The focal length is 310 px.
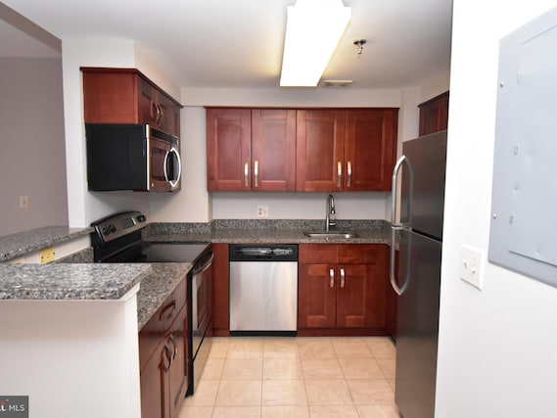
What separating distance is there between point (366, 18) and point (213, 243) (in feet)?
6.59

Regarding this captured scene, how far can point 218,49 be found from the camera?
6.80 ft

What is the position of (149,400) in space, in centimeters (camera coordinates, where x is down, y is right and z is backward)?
(78, -53, -124)

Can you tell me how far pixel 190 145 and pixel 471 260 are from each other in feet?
8.62

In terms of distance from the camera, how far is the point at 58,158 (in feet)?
8.50

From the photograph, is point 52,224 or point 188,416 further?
point 52,224

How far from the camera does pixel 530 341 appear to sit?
0.79 metres

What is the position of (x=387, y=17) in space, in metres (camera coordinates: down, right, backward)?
(-1.02, 0.57, -1.64)

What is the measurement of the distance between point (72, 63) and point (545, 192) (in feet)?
7.88

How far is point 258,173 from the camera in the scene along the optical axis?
2996mm

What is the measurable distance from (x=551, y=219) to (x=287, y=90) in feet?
8.46

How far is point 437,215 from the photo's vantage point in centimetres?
144

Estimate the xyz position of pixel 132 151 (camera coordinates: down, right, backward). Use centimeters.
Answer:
(-37, -94, -196)

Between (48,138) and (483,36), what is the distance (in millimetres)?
3052

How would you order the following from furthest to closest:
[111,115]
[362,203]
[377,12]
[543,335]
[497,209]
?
[362,203], [111,115], [377,12], [497,209], [543,335]

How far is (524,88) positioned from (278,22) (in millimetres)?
1309

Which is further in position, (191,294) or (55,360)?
(191,294)

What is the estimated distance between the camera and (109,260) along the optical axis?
1999 millimetres

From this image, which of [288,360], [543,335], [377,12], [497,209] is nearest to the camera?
[543,335]

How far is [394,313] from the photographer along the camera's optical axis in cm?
275

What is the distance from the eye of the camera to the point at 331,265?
9.19 ft

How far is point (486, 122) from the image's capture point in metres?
0.95

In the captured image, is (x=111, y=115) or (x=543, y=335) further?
(x=111, y=115)
